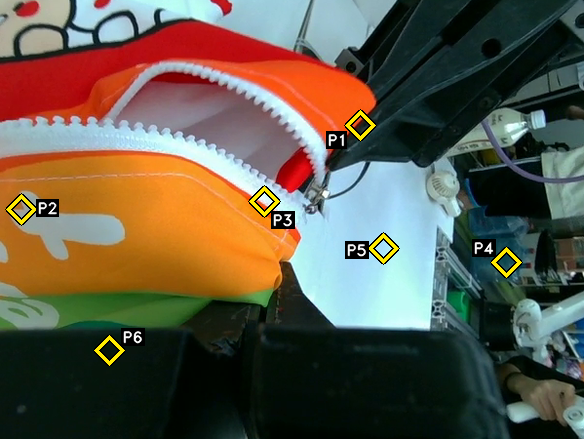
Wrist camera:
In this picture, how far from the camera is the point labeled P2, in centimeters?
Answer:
Estimated at 9.7 centimeters.
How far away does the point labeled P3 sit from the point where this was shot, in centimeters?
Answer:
I'd estimate 11.8 centimeters.
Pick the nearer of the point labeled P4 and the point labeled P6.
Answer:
It's the point labeled P6.
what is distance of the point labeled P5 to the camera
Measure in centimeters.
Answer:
The point labeled P5 sits about 63.5 centimeters away.
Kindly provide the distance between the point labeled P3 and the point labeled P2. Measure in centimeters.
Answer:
The distance is about 6.5 centimeters.
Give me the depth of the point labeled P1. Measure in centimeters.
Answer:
Maybe 15.0 centimeters.
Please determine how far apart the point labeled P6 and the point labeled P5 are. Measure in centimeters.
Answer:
It's about 62.6 centimeters.
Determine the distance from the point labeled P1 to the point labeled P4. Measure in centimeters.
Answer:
Estimated: 420.1 centimeters.
